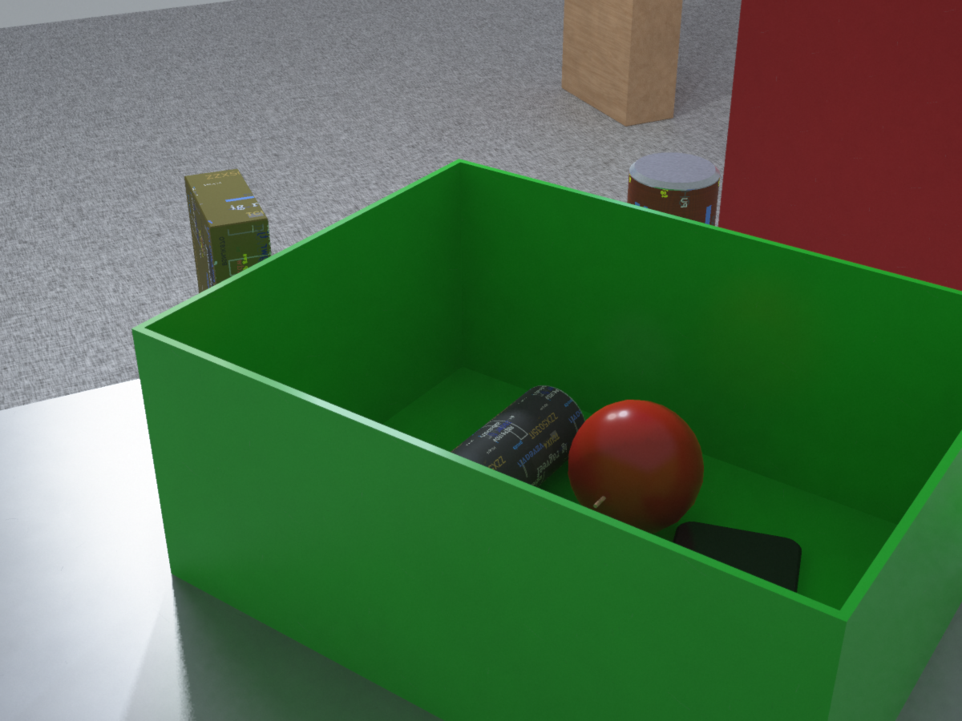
Prompt: Farther one, the spot at (114, 662) or the spot at (318, 121)? Tell me briefly.
Response: Looks like the spot at (318, 121).

Prompt: Depth order question: does the spot at (730, 660) come after the spot at (38, 352) going away from the camera? Answer yes or no.
Response: No.

Prompt: Could you tell me how far apart the spot at (318, 121) and the spot at (301, 366) really are? No need to be exact. Answer in a sentence.
Response: They're about 3.28 m apart.

Prompt: distance between the spot at (139, 102) and the spot at (114, 662)? No need to be exact. Tell me briefly.
Response: Best guess: 3.68 m.

Prompt: I'd like the distance from the camera to the spot at (139, 102). No need to be exact. Tell me briefly.
Response: Somewhere near 4.13 m.

Prompt: What's the camera's distance to the spot at (844, 316)? No need to be exact. Tell me briefly.
Response: 0.76 m or so.

Prompt: Between the spot at (38, 352) and the spot at (844, 316), how far is it? No need to be exact. Tell me briefly.
Response: Around 2.29 m, point to point.

